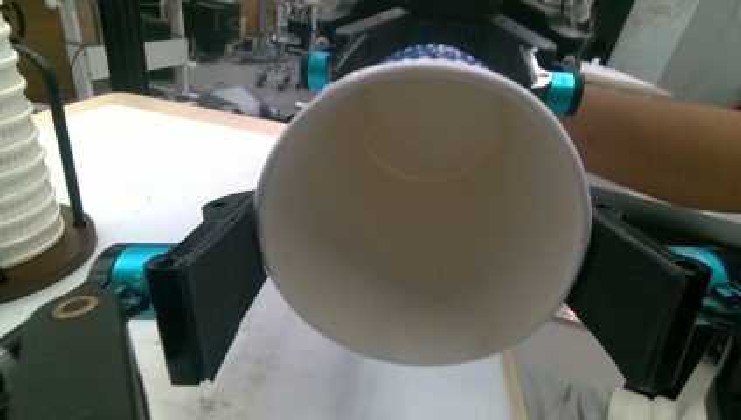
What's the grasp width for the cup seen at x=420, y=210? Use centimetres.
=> 7.5 cm.
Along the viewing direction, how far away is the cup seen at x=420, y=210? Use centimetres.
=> 13.9 cm.
